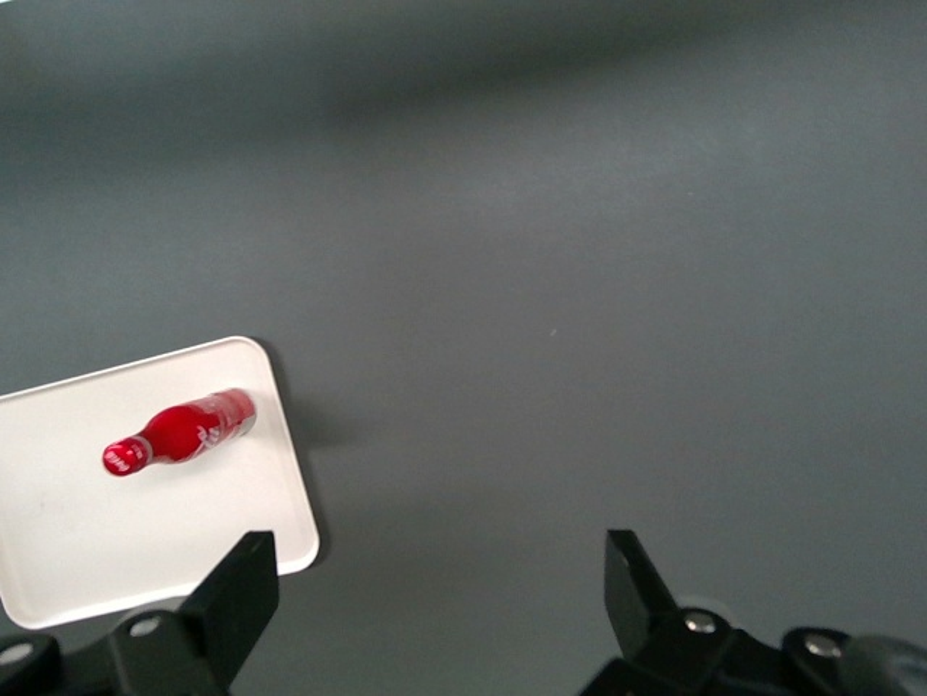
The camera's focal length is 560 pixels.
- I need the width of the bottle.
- My estimate is 4.8cm.
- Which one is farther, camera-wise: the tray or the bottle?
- I think the tray.
